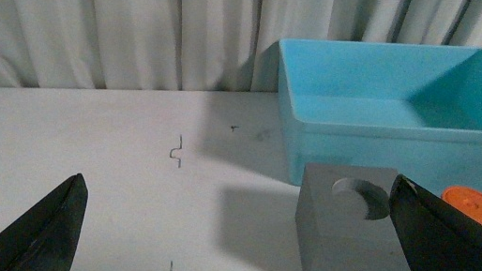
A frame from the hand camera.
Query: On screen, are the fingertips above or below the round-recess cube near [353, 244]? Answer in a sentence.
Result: The fingertips appear above the round-recess cube near [353, 244] in the image.
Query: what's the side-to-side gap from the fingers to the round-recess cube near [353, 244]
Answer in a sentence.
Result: The lateral move that lines the hand up with the round-recess cube near [353, 244] is 12.0 centimeters right.
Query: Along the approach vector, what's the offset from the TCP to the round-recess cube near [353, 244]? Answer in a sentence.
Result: Looking down the gripper's axis, the fingertips are behind the round-recess cube near [353, 244] by 12.7 centimeters.
